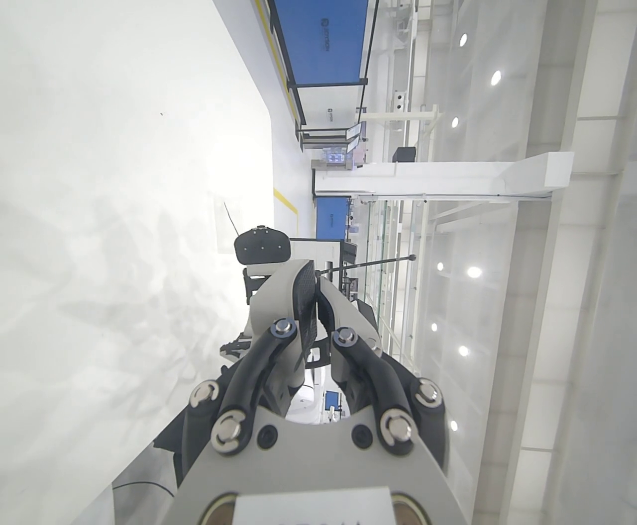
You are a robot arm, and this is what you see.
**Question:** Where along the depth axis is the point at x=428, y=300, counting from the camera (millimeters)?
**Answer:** 4714 mm

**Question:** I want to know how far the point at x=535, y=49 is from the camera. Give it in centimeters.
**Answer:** 232.4 cm

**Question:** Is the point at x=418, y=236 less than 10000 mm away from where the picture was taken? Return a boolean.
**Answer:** True

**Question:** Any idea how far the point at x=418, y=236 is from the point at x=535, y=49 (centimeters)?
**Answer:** 308.2 cm

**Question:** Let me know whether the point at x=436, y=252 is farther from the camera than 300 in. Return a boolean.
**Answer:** False

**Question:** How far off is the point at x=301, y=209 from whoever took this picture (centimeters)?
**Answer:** 348.8 cm

